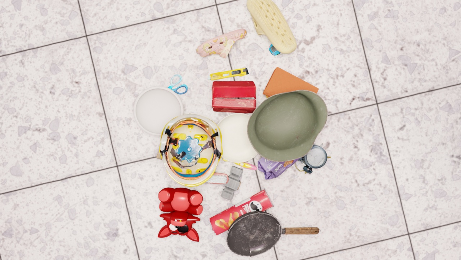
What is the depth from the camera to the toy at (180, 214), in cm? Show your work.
Edge pixels: (180, 187), (180, 235)
Physical span parallel to the image plane ≈ 17.0 cm
Apparent span = 235 - 187 = 48 px
Focal length ≈ 330 px
Depth = focal length * physical span / apparent span = 330 * 17.0 / 48 = 116.9 cm
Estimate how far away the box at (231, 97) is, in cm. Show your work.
Edge pixels: (212, 97), (255, 97)
Physical span parallel to the image plane ≈ 15.4 cm
Apparent span = 255 - 212 = 43 px
Depth = focal length * physical span / apparent span = 330 * 15.4 / 43 = 118.2 cm
